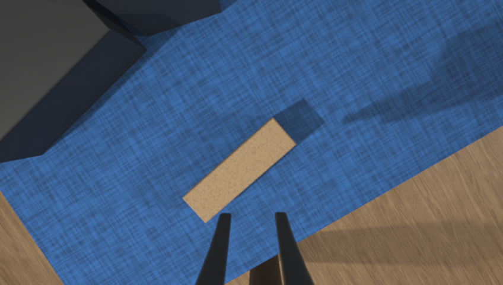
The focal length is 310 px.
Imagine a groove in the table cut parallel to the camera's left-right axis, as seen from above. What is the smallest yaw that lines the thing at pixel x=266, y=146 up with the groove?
42°
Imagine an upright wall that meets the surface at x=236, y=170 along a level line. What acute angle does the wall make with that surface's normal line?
0°
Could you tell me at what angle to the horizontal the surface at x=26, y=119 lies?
90°
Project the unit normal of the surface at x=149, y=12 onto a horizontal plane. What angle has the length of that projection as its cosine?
0°
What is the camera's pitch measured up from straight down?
5°
